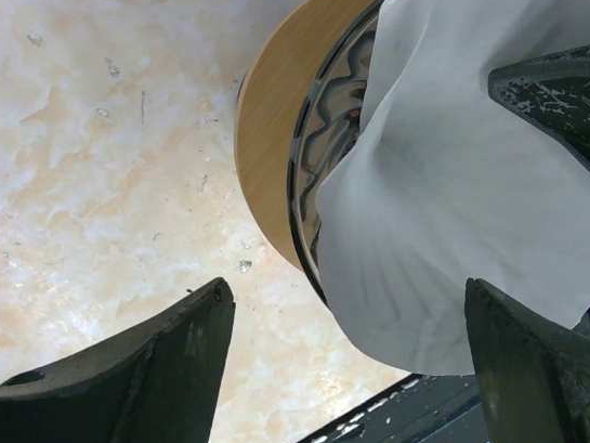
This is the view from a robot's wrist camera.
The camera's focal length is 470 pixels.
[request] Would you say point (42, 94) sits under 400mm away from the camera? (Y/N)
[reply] Y
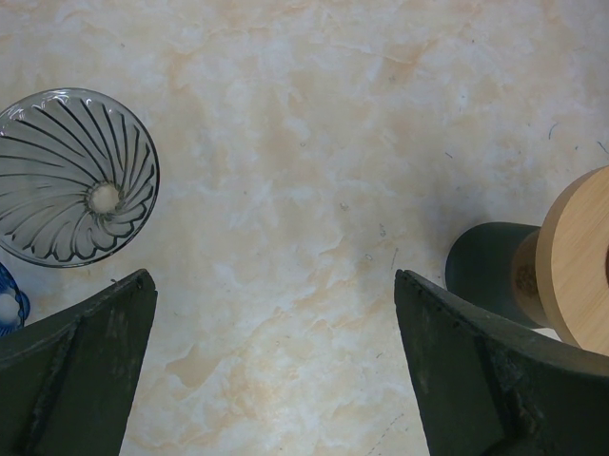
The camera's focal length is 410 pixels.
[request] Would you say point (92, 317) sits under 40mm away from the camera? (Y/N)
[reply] N
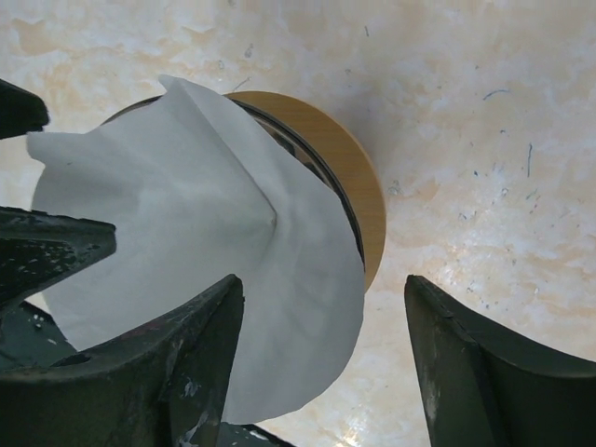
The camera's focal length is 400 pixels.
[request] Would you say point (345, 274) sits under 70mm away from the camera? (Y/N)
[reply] N
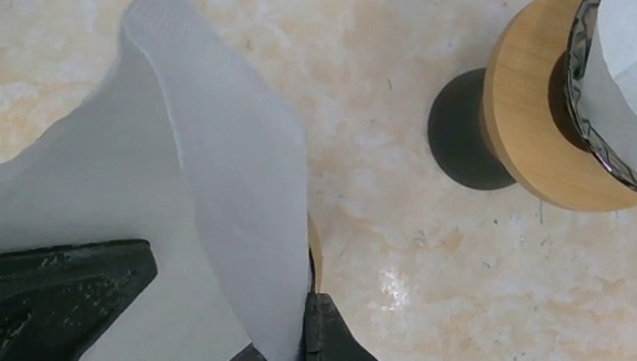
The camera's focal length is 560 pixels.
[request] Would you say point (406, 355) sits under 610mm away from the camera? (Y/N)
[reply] Y
